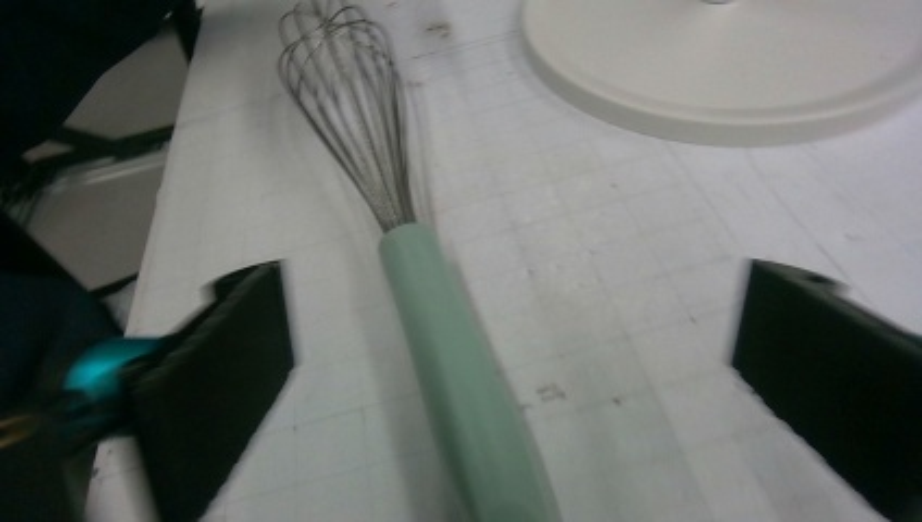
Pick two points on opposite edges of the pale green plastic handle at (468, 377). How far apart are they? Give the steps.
Real span ≈ 2.4 cm
Endpoints: (425, 397), (497, 365)
Span in the image = √((497 − 425)² + (397 − 365)²) = 79 px
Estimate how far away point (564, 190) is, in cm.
20.3
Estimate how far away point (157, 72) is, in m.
1.60
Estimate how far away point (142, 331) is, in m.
0.20
